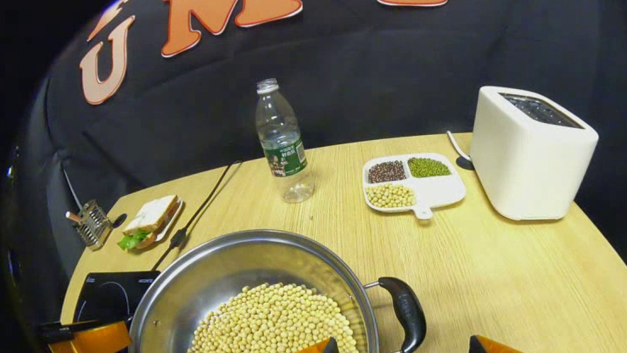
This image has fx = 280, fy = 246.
### Let me know the depth of the white box-shaped appliance at (530,153).
about 23.5 centimetres

### How far away does pixel (496,159) sit from the point where this was shot?
about 30.6 centimetres

### What depth does the camera see pixel (513,304) at?
about 19.2 centimetres

